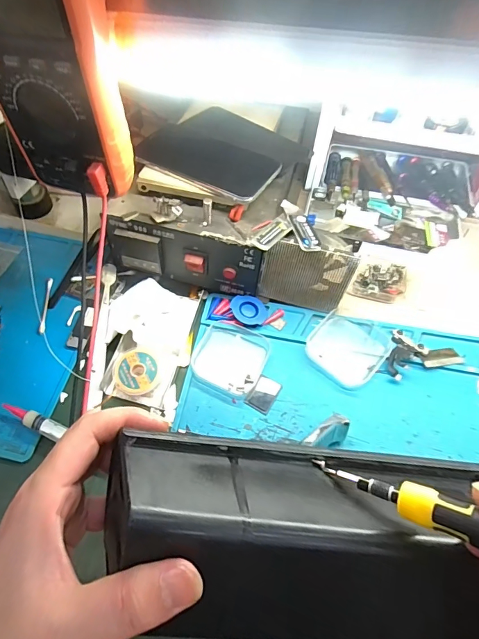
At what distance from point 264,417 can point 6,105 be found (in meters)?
0.312

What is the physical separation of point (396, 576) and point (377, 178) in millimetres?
456

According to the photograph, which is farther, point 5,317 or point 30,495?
point 5,317

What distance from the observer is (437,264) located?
46.5cm

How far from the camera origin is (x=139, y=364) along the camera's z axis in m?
0.355

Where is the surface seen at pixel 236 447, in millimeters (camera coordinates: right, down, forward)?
(-3, 68, 212)

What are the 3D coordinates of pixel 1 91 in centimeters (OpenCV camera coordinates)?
(-15.9, -15.3, 23.5)

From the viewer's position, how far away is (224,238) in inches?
13.71

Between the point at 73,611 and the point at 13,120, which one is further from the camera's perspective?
the point at 13,120

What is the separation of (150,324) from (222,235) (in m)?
0.114

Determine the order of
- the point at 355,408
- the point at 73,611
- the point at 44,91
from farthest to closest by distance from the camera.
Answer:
the point at 355,408 → the point at 44,91 → the point at 73,611

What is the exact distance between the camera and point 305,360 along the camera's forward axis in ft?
1.237

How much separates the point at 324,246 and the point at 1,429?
0.326 m

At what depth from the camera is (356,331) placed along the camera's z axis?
1.304ft

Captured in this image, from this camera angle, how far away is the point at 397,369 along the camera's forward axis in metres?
0.374

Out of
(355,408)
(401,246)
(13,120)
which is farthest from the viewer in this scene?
(401,246)

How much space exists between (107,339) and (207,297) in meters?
0.112

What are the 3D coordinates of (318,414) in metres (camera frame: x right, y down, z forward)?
(0.067, 0.081, 0.355)

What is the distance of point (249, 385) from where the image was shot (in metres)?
0.362

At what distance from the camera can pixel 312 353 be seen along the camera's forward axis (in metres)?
0.380

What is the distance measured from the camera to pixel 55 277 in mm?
418

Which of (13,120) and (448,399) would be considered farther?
(448,399)

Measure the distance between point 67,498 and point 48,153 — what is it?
0.243 meters
